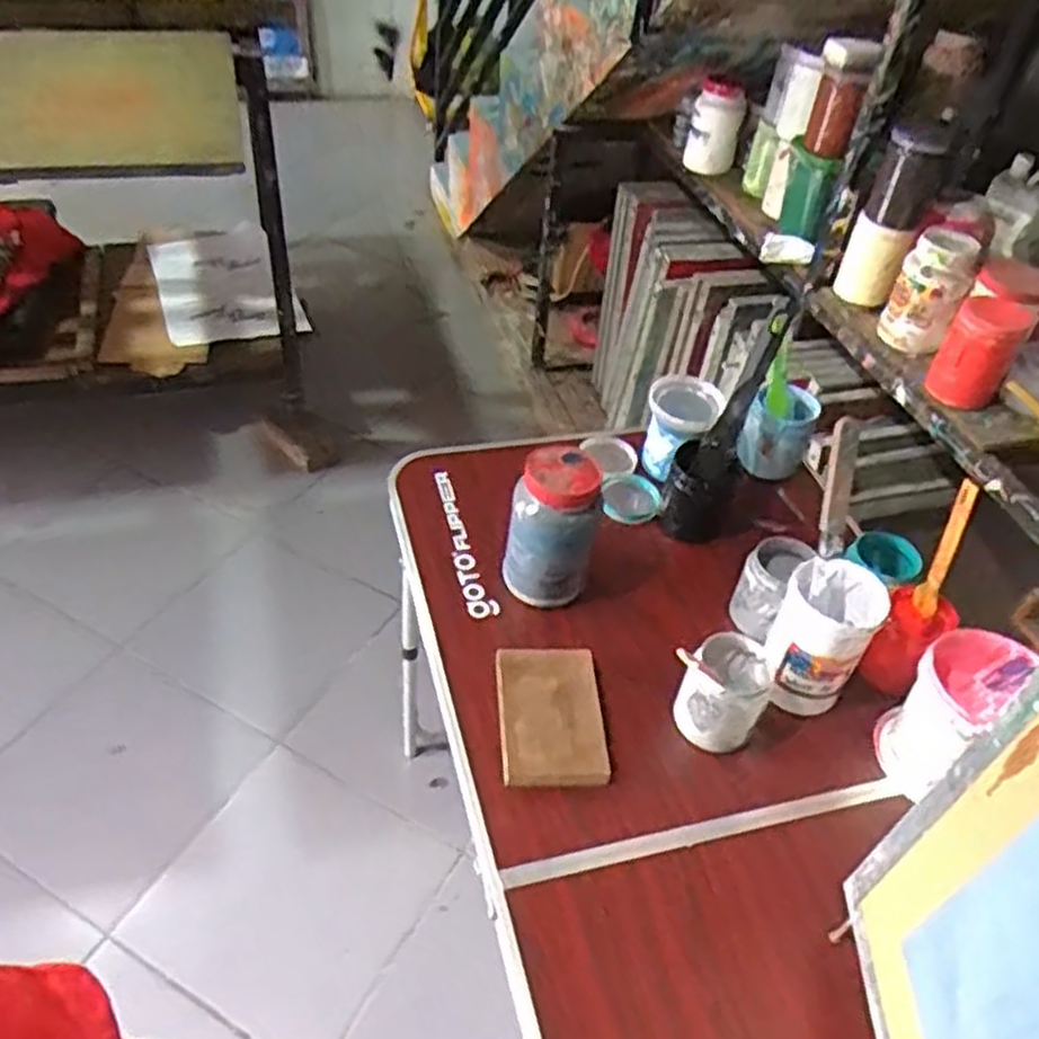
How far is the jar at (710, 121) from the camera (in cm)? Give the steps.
Endpoints: (725, 80), (701, 175)
Actual size ~ 19.4 cm
Apparent size = sqrt((725 - 701)**2 + (175 - 80)**2) = 98 px
Focal length ~ 870 px
Depth = focal length * actual size / apparent size = 870 * 19.4 / 98 = 172.2 cm
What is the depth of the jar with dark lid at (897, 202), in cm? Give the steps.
Endpoints: (931, 122), (856, 307)
Actual size ~ 31.0 cm
Apparent size = sqrt((931 - 856)**2 + (307 - 122)**2) = 200 px
Depth = focal length * actual size / apparent size = 870 * 31.0 / 200 = 134.8 cm
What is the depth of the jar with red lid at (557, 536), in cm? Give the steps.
Endpoints: (566, 444), (541, 609)
Actual size ~ 18.8 cm
Apparent size = sqrt((566 - 541)**2 + (609 - 444)**2) = 167 px
Depth = focal length * actual size / apparent size = 870 * 18.8 / 167 = 97.9 cm
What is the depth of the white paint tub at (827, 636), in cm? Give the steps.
Endpoints: (856, 563), (782, 711)
Actual size ~ 17.7 cm
Apparent size = sqrt((856 - 782)**2 + (711 - 563)**2) = 165 px
Depth = focal length * actual size / apparent size = 870 * 17.7 / 165 = 93.3 cm
